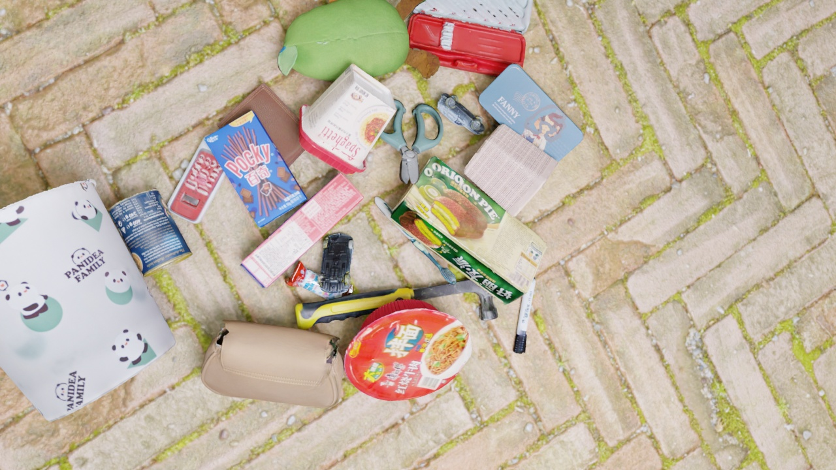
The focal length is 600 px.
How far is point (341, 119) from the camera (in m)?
0.831
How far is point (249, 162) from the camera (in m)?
0.895
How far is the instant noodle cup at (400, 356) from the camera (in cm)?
91.4
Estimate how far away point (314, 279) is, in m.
0.930
